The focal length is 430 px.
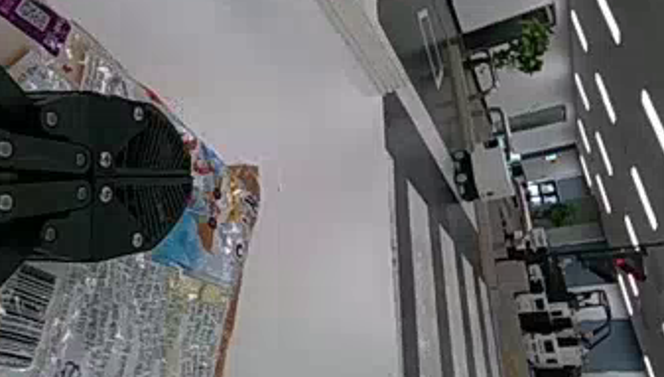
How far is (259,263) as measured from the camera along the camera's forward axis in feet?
1.111

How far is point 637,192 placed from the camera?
8.416 m

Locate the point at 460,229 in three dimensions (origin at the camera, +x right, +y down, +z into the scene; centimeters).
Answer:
(157.3, 50.7, 531.6)

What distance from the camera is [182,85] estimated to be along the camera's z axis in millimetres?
303

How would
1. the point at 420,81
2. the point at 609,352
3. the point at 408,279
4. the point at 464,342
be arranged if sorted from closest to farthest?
1. the point at 408,279
2. the point at 464,342
3. the point at 420,81
4. the point at 609,352

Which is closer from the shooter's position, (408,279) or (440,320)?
(408,279)

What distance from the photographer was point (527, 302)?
27.796 feet

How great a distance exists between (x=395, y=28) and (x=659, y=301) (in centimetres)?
823.2

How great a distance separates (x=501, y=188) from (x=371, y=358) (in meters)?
5.545

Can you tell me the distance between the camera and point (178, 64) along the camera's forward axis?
0.304m

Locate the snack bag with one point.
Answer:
[127, 314]

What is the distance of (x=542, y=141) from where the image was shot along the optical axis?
35.877 feet

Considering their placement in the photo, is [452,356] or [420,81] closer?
[452,356]

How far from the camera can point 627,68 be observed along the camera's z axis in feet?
22.560

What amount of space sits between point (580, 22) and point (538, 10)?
878 mm

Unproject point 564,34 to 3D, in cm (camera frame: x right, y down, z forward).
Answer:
(500.1, -331.5, 913.4)

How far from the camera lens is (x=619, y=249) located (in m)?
5.732

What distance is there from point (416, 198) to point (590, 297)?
918.7 centimetres
